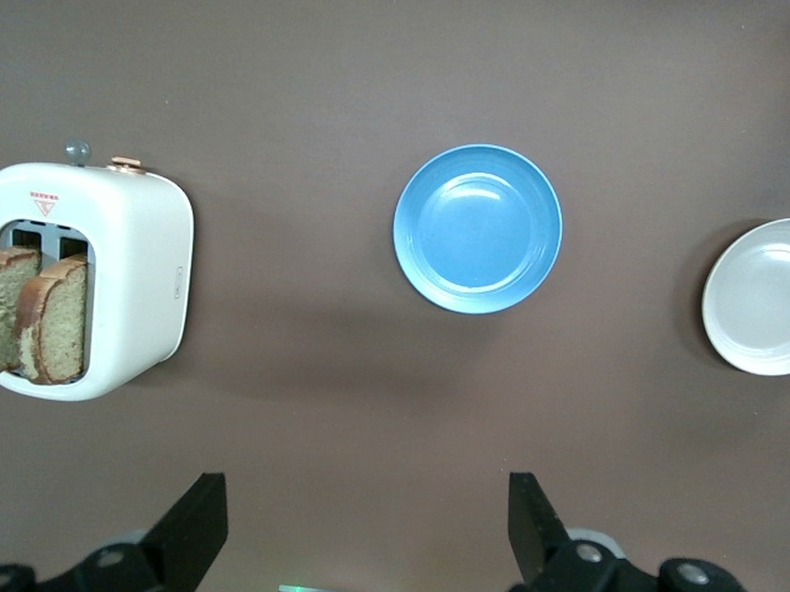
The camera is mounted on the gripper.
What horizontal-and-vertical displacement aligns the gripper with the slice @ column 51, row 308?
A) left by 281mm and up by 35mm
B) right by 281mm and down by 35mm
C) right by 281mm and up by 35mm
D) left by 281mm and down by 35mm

A

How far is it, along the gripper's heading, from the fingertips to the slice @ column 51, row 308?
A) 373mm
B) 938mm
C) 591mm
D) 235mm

D

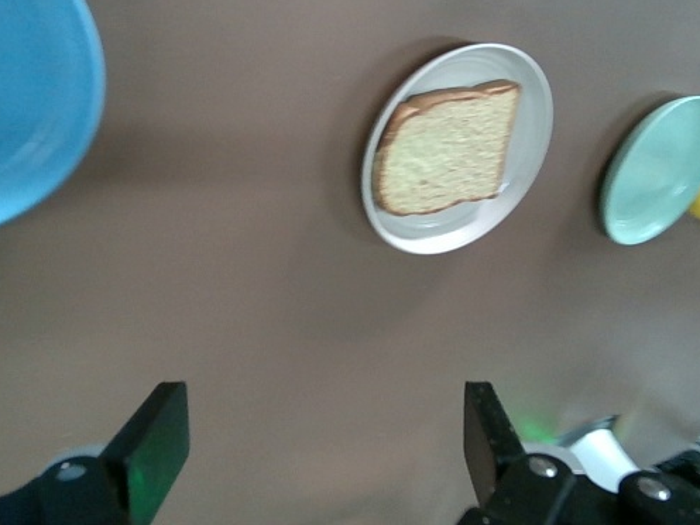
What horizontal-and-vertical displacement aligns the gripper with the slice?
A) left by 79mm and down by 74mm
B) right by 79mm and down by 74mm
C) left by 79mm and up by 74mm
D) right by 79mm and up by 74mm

D

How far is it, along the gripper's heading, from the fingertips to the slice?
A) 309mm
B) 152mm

A

